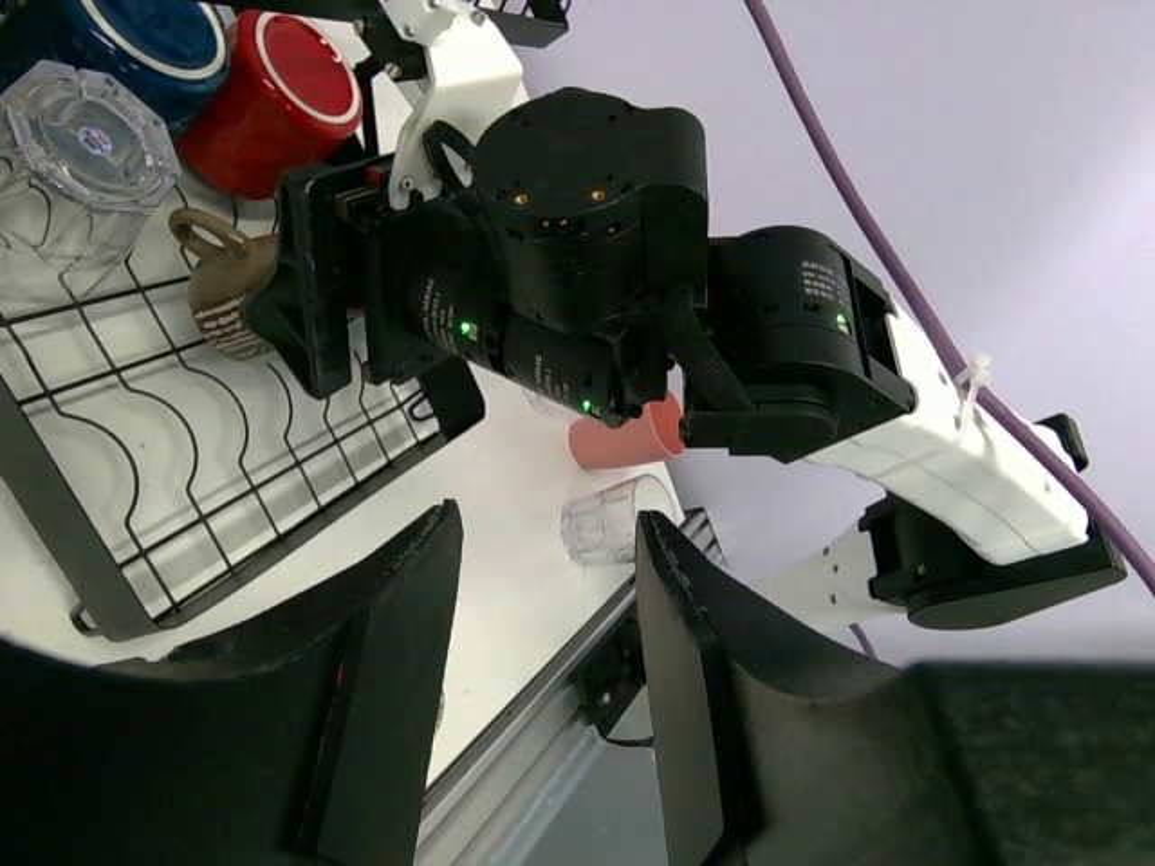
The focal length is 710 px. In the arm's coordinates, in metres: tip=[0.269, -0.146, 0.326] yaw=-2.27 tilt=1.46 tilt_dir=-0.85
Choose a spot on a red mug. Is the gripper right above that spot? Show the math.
Red mug: at (286, 107)
Spot straight below the gripper: (17, 672)
Error right in the picture: about -0.004 m
Error up in the picture: about 0.297 m
Picture right, in the arm's axes = (cos(yaw), sin(yaw)) = (cos(-2.27), sin(-2.27)) = (-0.644, -0.765)
Picture up, in the arm's axes = (-sin(yaw), cos(yaw)) = (0.765, -0.644)
Move = error right * picture right + error up * picture up = -0.004 * (-0.644, -0.765) + 0.297 * (0.765, -0.644) = (0.230, -0.188) m
New position = tip + move = (0.269, -0.146) + (0.230, -0.188) = (0.499, -0.334) m
Distance to move = sqrt(0.230^2 + (-0.188)^2) = 0.297 m
Lined up (within 0.02 m)? 0.297 >= 0.02, so no
